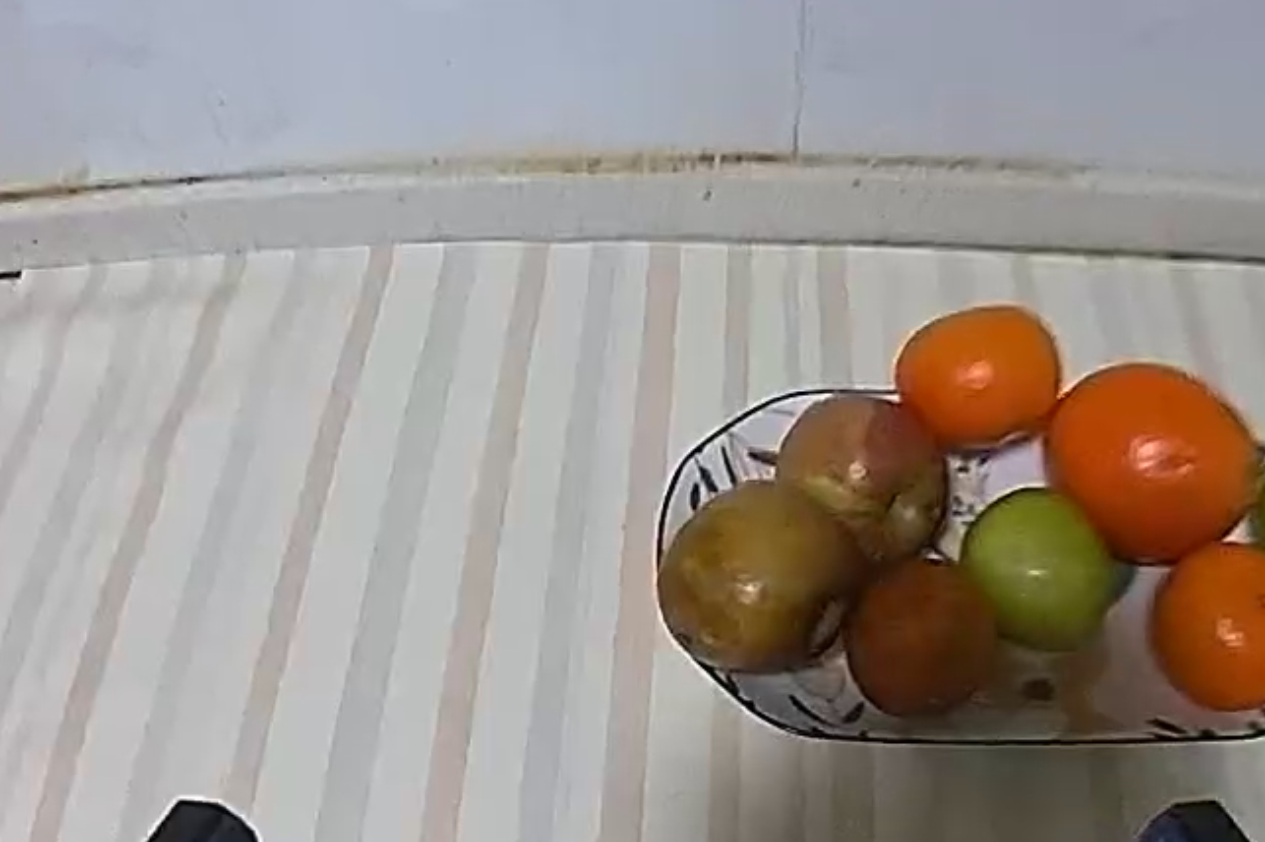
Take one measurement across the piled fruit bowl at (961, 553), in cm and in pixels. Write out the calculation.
Physical size ≈ 15.5 cm
Opposite edges: (1031, 315), (1031, 742)
Size in the image = 742 - 315 = 427 px
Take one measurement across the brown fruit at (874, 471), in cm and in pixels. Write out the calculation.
Physical size ≈ 6.3 cm
Opposite edges: (808, 412), (940, 530)
Size in the image = √((940 - 808)² + (530 - 412)²) = 177 px
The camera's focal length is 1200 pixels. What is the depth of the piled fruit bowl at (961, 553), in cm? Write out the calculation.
Distance from the camera = focal length × physical size / size in the image = 1200 × 15.5 / 427 = 43.6 cm
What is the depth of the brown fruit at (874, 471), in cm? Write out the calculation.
Distance from the camera = focal length × physical size / size in the image = 1200 × 6.3 / 177 = 42.7 cm
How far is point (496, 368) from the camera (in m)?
0.531
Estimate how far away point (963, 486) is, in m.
0.474
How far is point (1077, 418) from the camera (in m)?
0.423
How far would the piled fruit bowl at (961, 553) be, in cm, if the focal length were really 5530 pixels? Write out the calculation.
Distance from the camera = focal length × physical size / size in the image = 5530 × 15.5 / 427 = 200.7 cm
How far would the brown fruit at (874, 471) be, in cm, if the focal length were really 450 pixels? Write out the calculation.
Distance from the camera = focal length × physical size / size in the image = 450 × 6.3 / 177 = 16.0 cm
